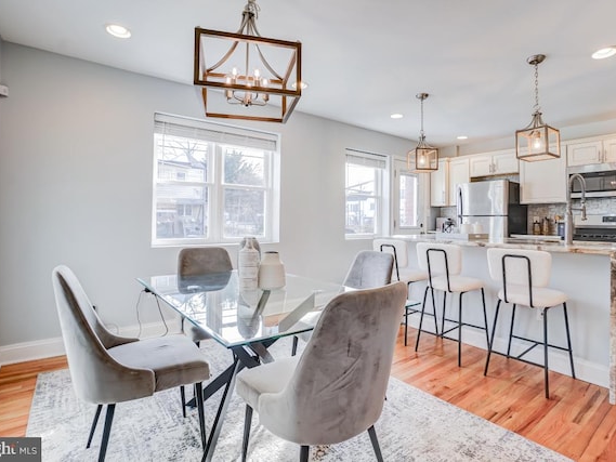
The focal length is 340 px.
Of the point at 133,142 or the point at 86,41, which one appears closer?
the point at 86,41

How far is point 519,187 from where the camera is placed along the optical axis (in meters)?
5.00

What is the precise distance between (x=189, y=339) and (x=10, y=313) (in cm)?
175

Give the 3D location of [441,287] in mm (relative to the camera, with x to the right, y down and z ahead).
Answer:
(1109, 467, 2837)

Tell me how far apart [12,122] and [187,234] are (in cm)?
162

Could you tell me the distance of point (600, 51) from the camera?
263 centimetres

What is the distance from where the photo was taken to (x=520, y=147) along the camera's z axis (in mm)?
3212

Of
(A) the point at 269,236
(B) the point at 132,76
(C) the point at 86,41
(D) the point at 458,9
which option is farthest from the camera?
(A) the point at 269,236

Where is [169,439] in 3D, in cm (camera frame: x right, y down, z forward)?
(-71, 107, 177)

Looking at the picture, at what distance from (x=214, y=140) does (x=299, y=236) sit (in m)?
1.47

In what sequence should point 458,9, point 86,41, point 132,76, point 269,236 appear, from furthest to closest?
point 269,236 → point 132,76 → point 86,41 → point 458,9

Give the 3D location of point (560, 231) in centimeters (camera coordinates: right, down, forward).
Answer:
(347, 0, 466)

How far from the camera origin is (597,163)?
4.20 meters

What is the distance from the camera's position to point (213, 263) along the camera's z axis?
289cm

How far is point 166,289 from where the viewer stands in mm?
2146

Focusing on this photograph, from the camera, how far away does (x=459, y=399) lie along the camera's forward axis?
2.18 metres

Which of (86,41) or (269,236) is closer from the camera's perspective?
(86,41)

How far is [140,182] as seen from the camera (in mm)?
3184

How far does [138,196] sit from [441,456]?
119 inches

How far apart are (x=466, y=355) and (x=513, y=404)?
0.78 metres

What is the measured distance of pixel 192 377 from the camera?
1575mm

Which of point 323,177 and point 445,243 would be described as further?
point 323,177

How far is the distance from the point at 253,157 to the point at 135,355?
9.08 ft
